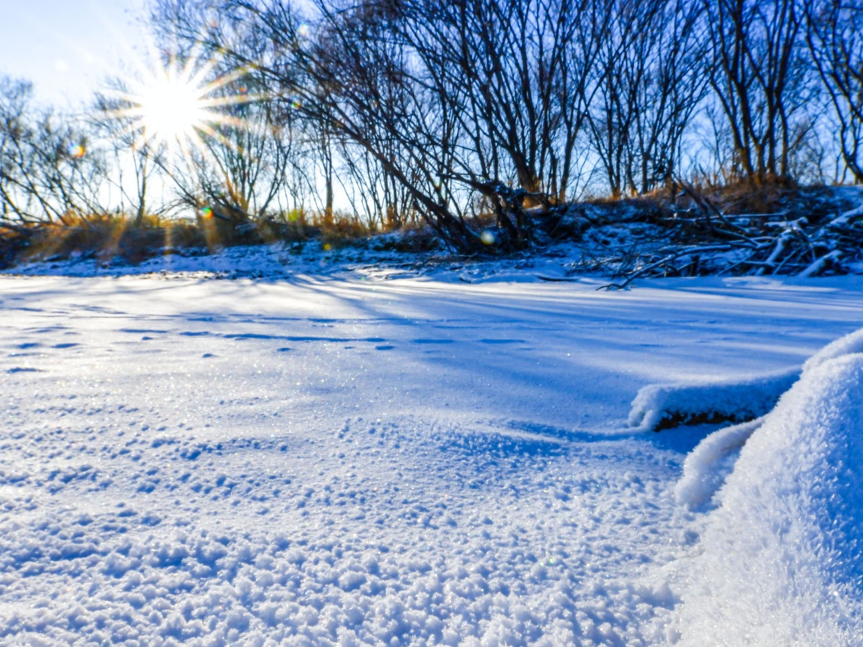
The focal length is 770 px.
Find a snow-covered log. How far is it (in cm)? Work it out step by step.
Position in the image: (710, 400)
Edges: (631, 414), (802, 375)
Apparent size = √((802 − 631)² + (414 − 375)²) = 175 px
True size ≈ 28.0 cm
Distance = focal length × true size / apparent size = 770 × 28.0 / 175 = 123.2 cm
